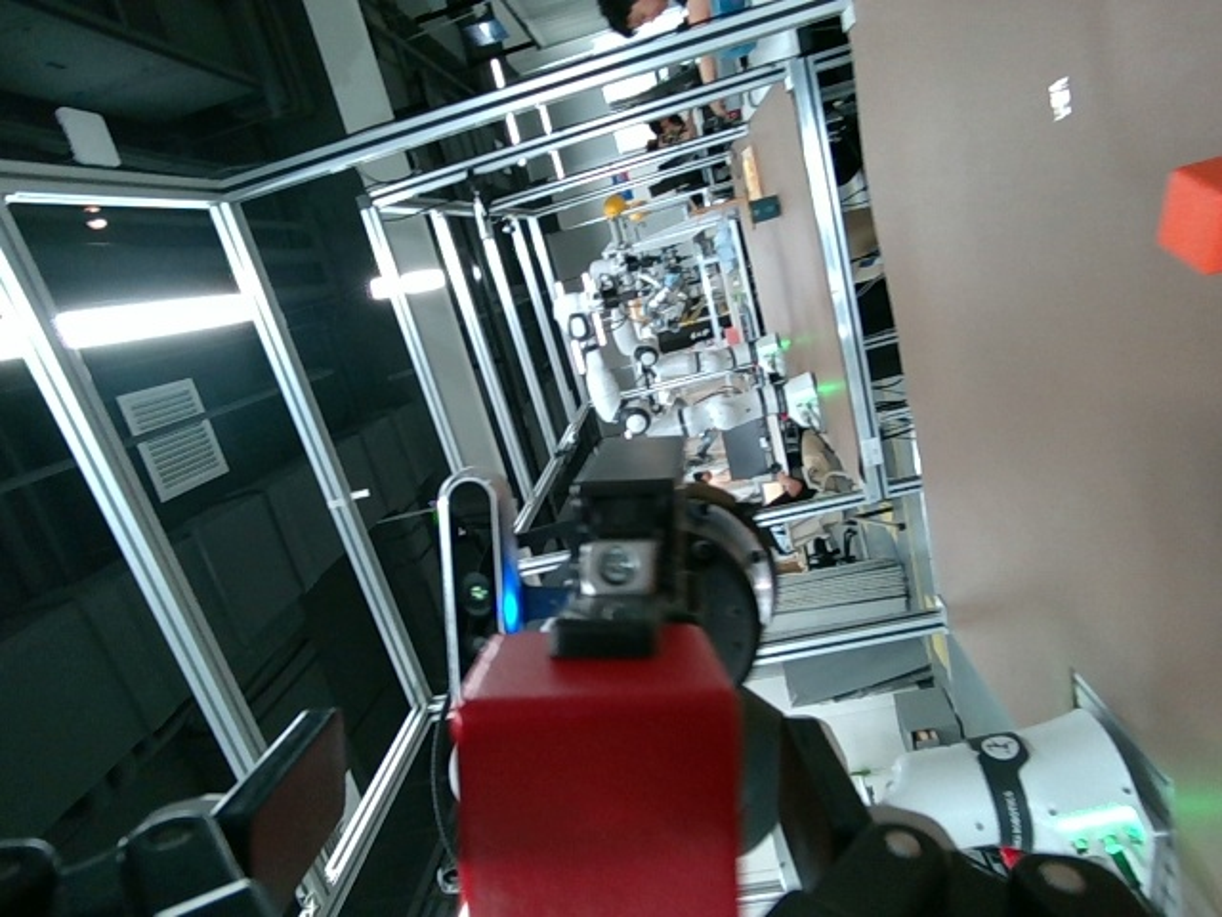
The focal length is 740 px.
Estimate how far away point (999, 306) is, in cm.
88.5
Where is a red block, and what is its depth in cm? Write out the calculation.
Location: (596, 763)
Opposite edges: (459, 770), (737, 770)
Apparent size = 737 − 459 = 278 px
Actual size ≈ 4.3 cm
Distance from the camera = focal length × actual size / apparent size = 740 × 4.3 / 278 = 11.4 cm
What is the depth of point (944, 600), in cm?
154.1
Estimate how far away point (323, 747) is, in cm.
14.0
